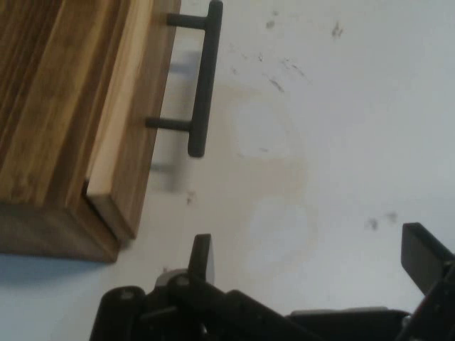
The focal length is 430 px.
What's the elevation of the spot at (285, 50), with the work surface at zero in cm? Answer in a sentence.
Its height is 0.0 centimetres.
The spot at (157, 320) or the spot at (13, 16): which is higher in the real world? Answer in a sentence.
It's the spot at (157, 320).
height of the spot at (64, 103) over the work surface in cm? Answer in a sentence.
Its height is 13.5 centimetres.
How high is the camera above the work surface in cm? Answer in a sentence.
It's 38.8 centimetres up.
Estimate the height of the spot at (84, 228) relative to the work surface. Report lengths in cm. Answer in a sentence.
Its height is 9.0 centimetres.
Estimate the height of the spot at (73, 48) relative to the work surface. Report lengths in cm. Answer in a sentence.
Its height is 13.6 centimetres.
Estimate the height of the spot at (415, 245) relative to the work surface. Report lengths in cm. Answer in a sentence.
Its height is 23.6 centimetres.
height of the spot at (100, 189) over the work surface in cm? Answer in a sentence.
It's 11.7 centimetres up.
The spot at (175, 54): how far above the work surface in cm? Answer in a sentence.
Its height is 0.0 centimetres.
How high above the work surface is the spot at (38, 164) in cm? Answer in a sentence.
It's 13.4 centimetres up.
